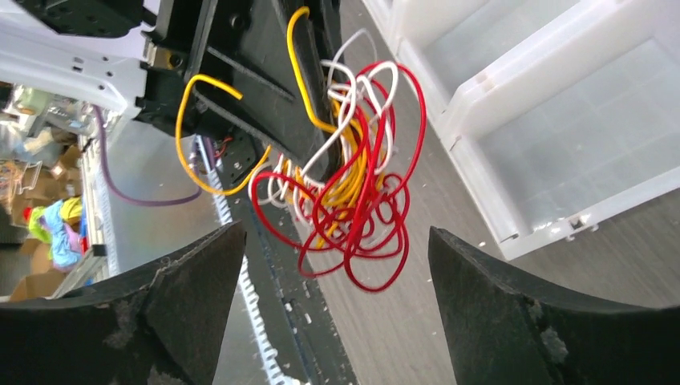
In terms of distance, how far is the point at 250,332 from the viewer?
470 millimetres

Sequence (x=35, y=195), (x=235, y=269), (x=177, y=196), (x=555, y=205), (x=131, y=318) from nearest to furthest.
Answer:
(x=131, y=318)
(x=235, y=269)
(x=555, y=205)
(x=177, y=196)
(x=35, y=195)

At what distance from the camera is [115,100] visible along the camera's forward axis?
40.7 cm

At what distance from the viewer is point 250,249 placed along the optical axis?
1.609 ft

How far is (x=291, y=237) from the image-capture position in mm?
453

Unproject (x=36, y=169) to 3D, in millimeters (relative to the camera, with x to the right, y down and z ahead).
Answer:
(-2588, -204, 2906)

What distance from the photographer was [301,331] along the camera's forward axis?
423mm

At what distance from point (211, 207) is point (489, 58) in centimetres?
44.6

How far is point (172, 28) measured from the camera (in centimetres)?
15.7

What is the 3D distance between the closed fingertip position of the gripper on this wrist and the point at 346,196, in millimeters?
17

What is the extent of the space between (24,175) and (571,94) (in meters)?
4.046

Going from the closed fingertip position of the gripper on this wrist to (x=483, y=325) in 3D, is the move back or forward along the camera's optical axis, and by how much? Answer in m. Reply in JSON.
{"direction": "back", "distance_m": 0.056}

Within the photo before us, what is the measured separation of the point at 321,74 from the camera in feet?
0.478

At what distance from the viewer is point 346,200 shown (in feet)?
0.488

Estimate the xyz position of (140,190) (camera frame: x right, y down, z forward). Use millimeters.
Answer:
(-412, -7, 705)

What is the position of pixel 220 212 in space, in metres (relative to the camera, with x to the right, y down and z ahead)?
(-0.189, 0.029, 0.542)

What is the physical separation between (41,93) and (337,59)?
33.05 inches

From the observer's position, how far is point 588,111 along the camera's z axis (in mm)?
281

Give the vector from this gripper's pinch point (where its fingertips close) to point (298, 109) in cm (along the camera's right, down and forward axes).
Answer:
(-1.6, -5.3, 0.1)

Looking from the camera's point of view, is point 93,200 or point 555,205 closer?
point 555,205

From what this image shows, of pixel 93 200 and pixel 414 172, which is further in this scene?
pixel 93 200

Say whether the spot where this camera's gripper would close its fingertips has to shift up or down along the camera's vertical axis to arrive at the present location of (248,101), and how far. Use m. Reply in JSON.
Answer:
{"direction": "up", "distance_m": 0.061}

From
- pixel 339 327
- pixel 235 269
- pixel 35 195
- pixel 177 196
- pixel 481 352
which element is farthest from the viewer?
pixel 35 195

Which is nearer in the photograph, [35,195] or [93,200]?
[93,200]

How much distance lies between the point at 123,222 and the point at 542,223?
2.527 feet

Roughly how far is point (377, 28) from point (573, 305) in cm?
41.6

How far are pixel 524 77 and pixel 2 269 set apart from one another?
4252 millimetres
